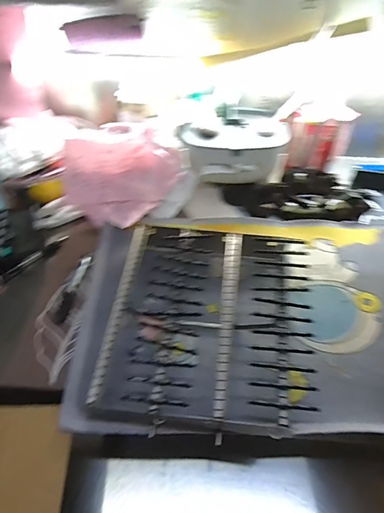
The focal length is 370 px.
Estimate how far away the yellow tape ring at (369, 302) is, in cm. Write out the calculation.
Endpoints: (355, 302), (381, 302)
Real span: about 4.2 cm
Span in the image = 381 - 355 = 26 px
Distance from the camera = focal length * real span / span in the image = 370 * 4.2 / 26 = 59.8 cm
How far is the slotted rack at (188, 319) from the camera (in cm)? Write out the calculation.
Endpoints: (88, 387), (316, 387)
Real span: about 33.7 cm
Span in the image = 316 - 88 = 228 px
Distance from the camera = focal length * real span / span in the image = 370 * 33.7 / 228 = 54.7 cm
